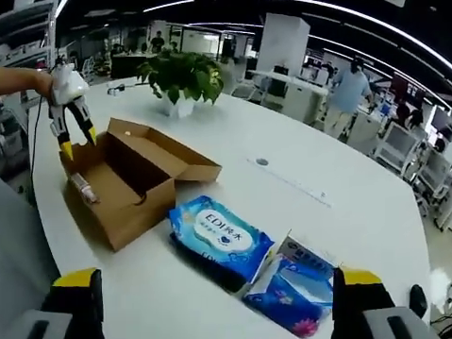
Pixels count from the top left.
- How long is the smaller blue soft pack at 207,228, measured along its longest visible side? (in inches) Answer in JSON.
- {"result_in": 6.9}
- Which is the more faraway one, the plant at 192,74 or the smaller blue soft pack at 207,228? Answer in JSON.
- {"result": "plant"}
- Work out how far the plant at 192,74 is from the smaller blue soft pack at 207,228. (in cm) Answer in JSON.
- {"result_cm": 60.9}
